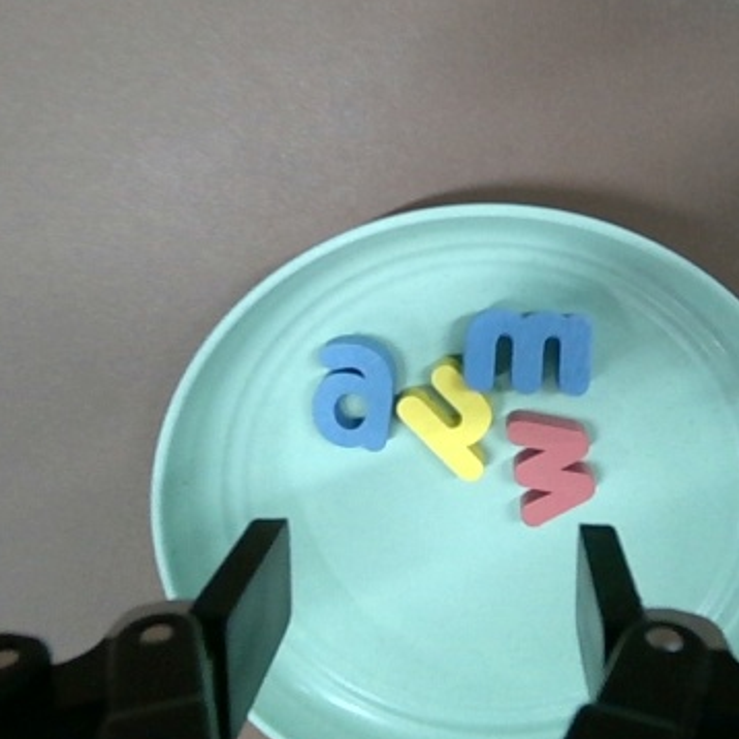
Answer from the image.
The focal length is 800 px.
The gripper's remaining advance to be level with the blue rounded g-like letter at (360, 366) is 7.6 centimeters.
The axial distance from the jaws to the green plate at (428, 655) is 9.7 centimeters.
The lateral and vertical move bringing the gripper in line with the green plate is 0.8 centimeters left and 7.1 centimeters down.
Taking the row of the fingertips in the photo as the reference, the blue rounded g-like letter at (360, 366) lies above it.
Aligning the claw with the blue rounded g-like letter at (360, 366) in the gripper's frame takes 2.6 centimeters left and 3.1 centimeters up.
